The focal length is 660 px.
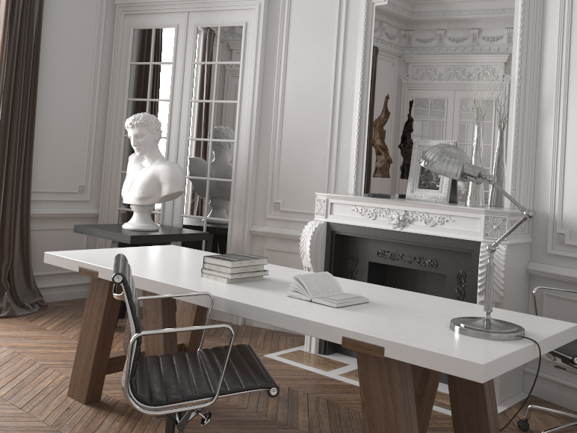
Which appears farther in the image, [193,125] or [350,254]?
[193,125]

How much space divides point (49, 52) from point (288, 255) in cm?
273

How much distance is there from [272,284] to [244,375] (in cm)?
79

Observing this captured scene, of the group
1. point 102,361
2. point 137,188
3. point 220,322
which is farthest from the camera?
point 220,322

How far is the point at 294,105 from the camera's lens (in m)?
5.36

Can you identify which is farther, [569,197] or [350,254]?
[350,254]

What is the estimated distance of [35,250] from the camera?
19.2ft

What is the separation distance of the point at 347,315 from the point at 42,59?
13.9 feet

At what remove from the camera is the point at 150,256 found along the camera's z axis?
12.7ft

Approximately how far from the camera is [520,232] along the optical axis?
413 centimetres

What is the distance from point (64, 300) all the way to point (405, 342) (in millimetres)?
4516

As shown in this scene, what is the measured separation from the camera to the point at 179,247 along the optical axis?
436cm

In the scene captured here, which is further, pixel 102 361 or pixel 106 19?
pixel 106 19

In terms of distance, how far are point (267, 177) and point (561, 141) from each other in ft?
7.84

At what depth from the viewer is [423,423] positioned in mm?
2706

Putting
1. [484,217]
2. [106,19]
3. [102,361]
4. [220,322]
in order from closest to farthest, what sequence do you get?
[102,361] < [484,217] < [220,322] < [106,19]

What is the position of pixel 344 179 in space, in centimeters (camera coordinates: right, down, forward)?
(44, -29, 520)

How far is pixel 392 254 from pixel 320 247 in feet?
1.74

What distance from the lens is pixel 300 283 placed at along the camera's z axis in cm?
289

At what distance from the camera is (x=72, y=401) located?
3.67m

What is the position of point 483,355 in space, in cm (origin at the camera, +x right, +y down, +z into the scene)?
(62, 44, 216)

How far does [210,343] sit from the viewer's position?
16.3 feet

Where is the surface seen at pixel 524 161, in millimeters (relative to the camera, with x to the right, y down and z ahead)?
(1523, -349, 4207)
